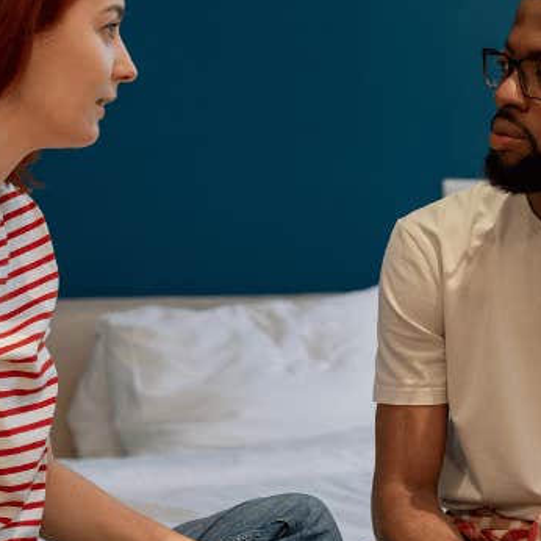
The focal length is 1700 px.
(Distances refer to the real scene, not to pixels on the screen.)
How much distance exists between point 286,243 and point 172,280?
28 cm

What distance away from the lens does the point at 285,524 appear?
165 centimetres

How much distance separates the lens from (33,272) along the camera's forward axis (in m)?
1.54

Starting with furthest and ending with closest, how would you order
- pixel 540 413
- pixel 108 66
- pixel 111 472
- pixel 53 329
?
pixel 53 329, pixel 111 472, pixel 540 413, pixel 108 66

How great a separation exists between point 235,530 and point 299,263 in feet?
7.04

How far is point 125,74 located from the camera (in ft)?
5.12

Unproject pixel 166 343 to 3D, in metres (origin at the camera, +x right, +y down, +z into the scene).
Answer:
(-0.20, 0.14, 3.26)

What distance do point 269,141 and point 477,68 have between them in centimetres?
57

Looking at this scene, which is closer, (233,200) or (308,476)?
(308,476)

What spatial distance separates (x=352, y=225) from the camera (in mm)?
3820

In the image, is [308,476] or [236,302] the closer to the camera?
[308,476]

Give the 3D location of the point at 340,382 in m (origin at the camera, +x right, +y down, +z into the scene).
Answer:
(0.13, 0.21, 3.23)

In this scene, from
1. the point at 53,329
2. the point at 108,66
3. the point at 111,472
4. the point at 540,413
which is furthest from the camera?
the point at 53,329

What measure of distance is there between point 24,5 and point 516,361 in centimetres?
70

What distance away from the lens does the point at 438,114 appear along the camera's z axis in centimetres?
388

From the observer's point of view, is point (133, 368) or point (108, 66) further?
point (133, 368)

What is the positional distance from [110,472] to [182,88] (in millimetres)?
1132

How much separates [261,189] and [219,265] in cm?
19

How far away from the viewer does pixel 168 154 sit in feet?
12.0

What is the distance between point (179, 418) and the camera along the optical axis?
124 inches

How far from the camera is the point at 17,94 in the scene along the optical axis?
1484 millimetres

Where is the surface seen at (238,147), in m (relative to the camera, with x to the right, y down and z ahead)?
(-0.07, -0.27, 3.72)

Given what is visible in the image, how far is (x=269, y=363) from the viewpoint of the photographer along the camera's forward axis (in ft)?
10.6
